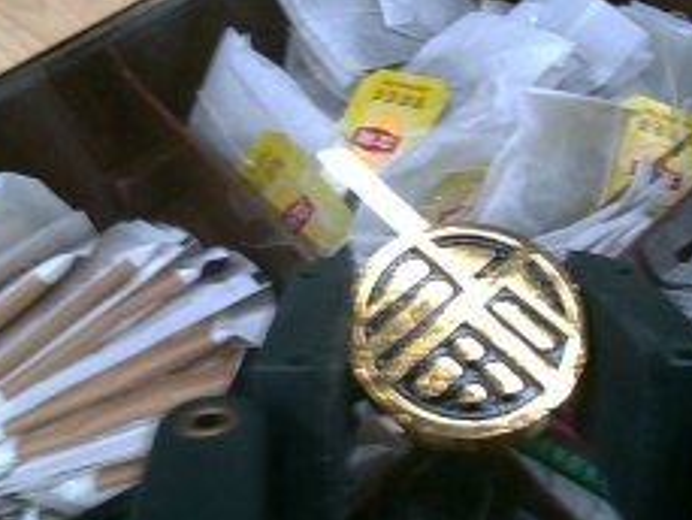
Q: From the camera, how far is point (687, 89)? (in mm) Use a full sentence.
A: Point (687, 89) appears at a camera distance of 163 mm.
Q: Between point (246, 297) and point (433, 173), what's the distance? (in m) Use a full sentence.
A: Measured point to point, point (246, 297) and point (433, 173) are 0.049 m apart.
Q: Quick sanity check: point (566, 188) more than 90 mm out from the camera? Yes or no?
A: Yes
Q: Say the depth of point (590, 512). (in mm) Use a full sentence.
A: The depth of point (590, 512) is 105 mm.
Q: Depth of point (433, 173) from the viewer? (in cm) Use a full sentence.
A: The distance from the camera to point (433, 173) is 13.8 cm.
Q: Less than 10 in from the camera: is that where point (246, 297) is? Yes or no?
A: Yes
